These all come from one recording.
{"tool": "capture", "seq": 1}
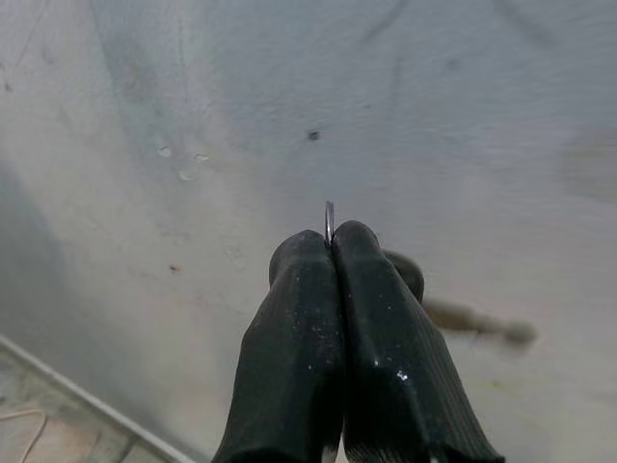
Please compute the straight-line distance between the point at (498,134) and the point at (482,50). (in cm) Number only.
4.1
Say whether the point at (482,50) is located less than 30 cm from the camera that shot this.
yes
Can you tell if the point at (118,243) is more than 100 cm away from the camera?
no
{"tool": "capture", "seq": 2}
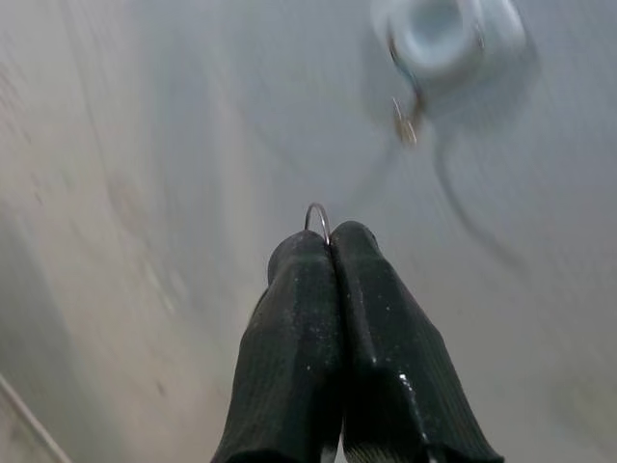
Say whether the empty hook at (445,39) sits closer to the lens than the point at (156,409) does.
yes
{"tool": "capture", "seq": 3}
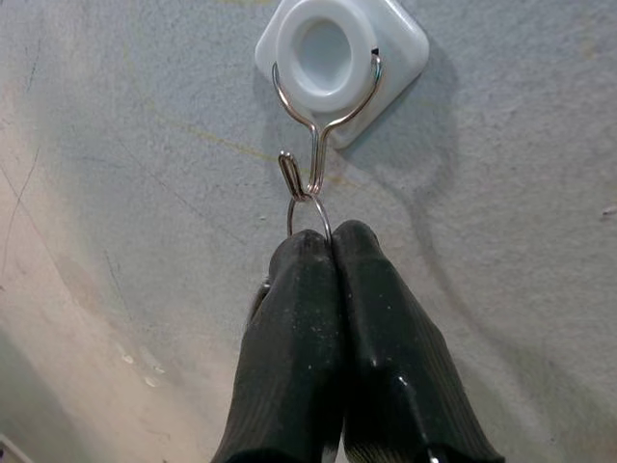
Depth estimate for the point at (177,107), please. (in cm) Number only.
14.3
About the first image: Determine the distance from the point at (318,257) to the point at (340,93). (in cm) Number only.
16.9
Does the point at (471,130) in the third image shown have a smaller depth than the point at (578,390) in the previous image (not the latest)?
yes
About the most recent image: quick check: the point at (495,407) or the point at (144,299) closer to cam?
point at (495,407)
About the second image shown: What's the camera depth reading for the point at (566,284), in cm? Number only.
13.1
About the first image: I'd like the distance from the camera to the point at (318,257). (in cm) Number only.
7.9
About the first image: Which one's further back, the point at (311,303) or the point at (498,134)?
point at (498,134)
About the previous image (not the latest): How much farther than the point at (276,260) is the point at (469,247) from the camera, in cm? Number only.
6.4
